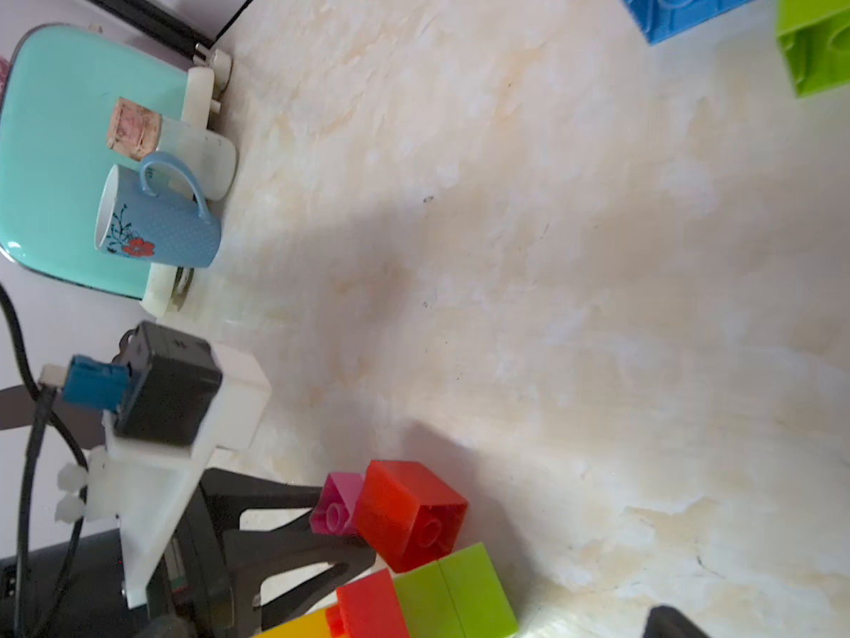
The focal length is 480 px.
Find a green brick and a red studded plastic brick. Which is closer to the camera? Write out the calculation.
Green brick: at (468, 573), depth ≈ 18.3 cm
Red studded plastic brick: at (412, 511), depth ≈ 20.3 cm
Comparison: 18.3 < 20.3
Closer to the camera: green brick
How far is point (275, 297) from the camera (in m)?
0.401
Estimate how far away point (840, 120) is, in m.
0.141
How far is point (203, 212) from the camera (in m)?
0.499
